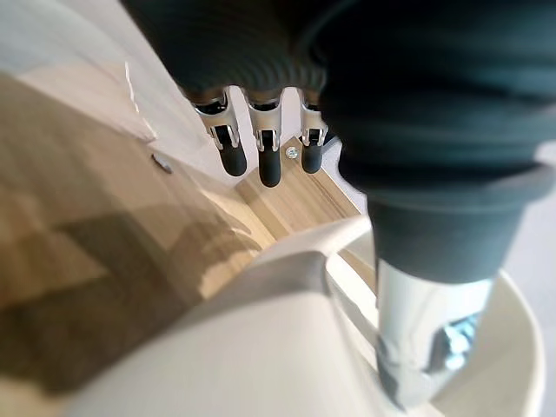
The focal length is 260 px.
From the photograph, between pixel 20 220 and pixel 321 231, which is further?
pixel 321 231

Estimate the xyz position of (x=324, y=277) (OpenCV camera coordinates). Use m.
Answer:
(0.016, 0.025, 0.106)

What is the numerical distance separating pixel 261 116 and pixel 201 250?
0.103 metres

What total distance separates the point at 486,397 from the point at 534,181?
0.521 feet

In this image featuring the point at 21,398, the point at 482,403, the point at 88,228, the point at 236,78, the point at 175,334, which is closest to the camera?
the point at 21,398

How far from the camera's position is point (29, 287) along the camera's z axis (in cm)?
7.5

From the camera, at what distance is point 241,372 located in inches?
2.60

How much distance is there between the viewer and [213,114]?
127 mm

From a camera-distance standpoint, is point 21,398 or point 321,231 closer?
point 21,398

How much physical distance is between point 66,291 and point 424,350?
0.352 ft

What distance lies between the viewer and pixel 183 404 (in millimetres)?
64

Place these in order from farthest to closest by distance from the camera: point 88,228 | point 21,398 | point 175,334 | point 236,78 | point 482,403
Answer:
point 482,403 → point 88,228 → point 175,334 → point 236,78 → point 21,398

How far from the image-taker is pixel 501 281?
21.7 centimetres

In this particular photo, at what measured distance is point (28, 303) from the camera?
0.071m

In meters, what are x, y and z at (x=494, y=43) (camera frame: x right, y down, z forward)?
(0.027, -0.023, 0.034)

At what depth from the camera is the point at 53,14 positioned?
14.8cm

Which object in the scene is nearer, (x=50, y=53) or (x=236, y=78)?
(x=236, y=78)

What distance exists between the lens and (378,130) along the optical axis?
43 mm

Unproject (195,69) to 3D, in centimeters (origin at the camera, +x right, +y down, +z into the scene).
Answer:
(-2.1, -3.4, 6.1)

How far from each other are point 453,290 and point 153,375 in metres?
0.080

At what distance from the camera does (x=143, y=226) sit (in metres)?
0.150

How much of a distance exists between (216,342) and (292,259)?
55mm

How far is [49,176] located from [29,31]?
83 millimetres
